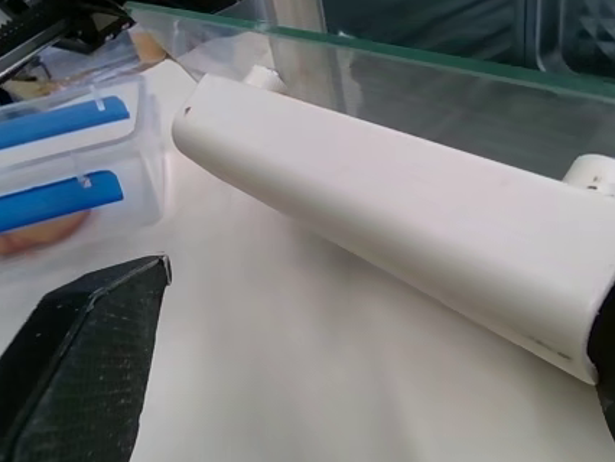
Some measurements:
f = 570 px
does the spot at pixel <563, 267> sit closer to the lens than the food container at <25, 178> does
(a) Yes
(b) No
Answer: (a)
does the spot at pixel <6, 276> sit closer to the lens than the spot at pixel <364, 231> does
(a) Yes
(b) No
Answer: (b)
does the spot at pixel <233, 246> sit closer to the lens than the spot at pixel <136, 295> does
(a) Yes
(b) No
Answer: (b)
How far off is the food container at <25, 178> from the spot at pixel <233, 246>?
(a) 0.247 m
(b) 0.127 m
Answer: (b)
